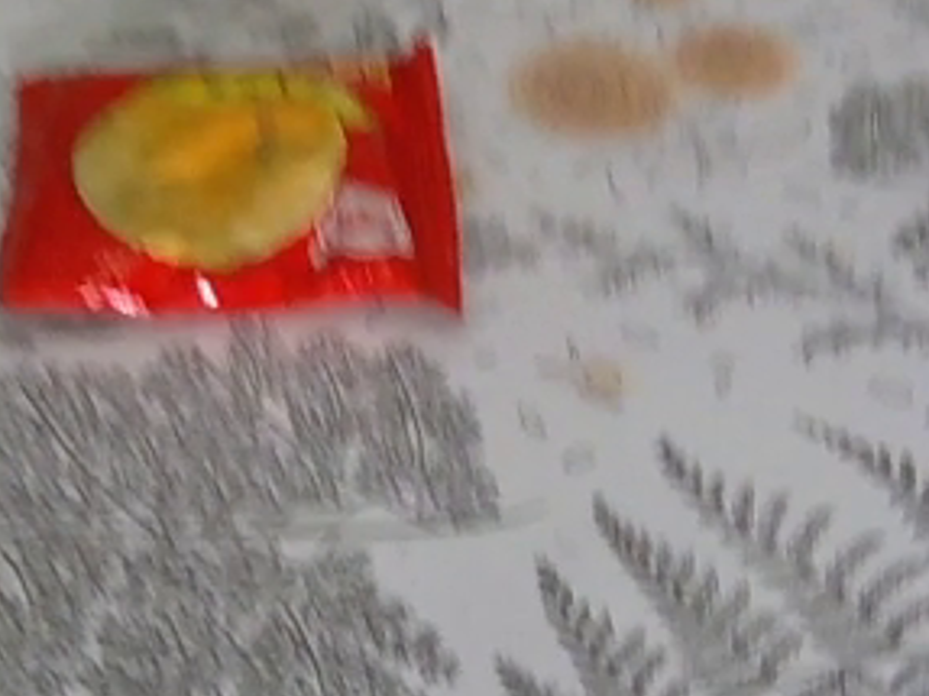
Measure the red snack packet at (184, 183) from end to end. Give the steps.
Real size ≈ 10.0 cm
Edges: (15, 187), (452, 177)
Apparent size = √((452 - 15)² + (187 - 177)²) = 437 px
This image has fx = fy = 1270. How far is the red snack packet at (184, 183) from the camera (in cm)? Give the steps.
Depth = focal length · real size / apparent size = 1270 · 10.0 / 437 = 29.1 cm
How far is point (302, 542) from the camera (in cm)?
23.6
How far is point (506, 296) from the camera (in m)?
0.279
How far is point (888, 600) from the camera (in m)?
0.226
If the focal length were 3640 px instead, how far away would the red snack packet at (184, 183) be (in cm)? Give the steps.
Depth = focal length · real size / apparent size = 3640 · 10.0 / 437 = 83.3 cm
